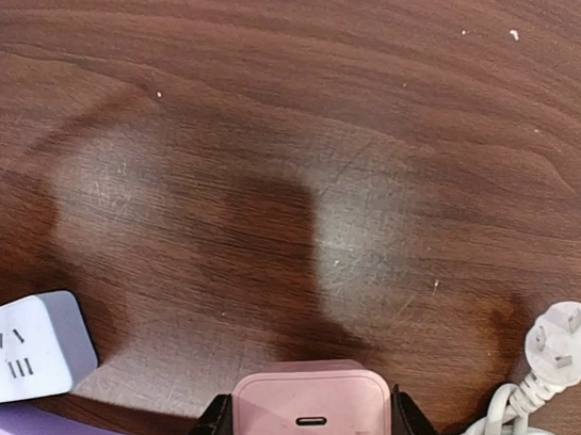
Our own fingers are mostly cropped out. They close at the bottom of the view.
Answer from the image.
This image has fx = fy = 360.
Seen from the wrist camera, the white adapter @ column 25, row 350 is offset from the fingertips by 12.4 cm to the left.
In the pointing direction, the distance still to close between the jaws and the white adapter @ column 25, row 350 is 2.3 cm.
